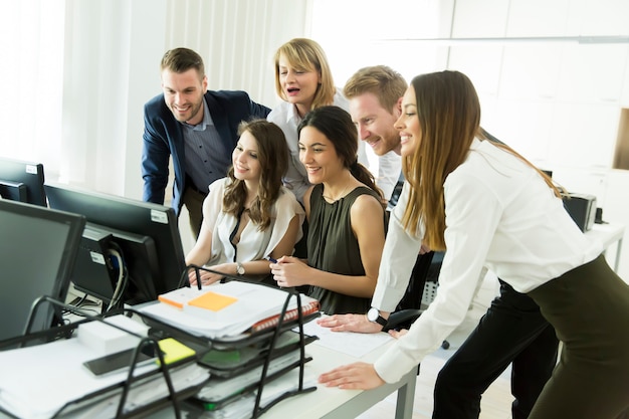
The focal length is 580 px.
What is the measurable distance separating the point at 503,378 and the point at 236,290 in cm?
243

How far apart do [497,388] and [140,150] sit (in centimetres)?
228

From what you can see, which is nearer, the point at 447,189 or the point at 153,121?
the point at 447,189

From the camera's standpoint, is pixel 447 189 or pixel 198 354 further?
pixel 447 189

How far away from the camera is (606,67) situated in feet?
17.7

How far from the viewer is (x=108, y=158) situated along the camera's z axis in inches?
124

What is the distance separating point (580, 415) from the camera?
1.24 metres

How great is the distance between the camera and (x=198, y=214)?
9.53 feet

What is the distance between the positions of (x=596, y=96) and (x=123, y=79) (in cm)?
436

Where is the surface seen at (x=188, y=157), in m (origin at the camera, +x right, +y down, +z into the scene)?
(-0.60, -0.25, 2.77)

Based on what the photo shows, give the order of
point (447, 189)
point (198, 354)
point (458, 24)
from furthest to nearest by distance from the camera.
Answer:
point (458, 24), point (447, 189), point (198, 354)

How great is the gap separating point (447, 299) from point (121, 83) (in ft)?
8.18

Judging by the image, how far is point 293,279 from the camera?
5.87 feet

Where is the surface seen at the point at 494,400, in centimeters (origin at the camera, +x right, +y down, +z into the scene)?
(87, 92, 282)

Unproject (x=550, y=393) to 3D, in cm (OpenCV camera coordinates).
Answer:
(52, 40, 128)

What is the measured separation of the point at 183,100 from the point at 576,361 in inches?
71.7

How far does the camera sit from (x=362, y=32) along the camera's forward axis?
16.5 ft

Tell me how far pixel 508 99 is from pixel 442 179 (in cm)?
505

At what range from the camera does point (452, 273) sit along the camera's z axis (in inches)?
45.7

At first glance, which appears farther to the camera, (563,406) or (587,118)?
(587,118)

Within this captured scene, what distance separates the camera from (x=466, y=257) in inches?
45.1

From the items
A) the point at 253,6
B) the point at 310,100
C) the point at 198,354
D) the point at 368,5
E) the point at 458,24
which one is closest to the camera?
the point at 198,354

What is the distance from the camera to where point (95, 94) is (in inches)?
119
